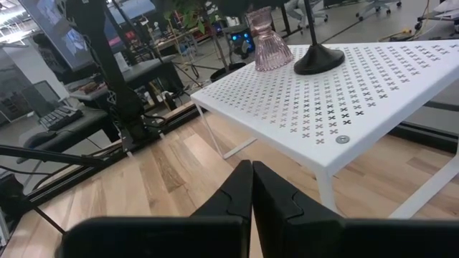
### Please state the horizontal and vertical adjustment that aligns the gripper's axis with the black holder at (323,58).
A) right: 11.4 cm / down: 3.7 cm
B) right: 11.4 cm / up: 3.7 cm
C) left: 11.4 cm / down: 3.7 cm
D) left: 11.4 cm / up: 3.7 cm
B)

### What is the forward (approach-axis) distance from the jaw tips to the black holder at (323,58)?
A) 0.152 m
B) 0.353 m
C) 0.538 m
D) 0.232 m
D)

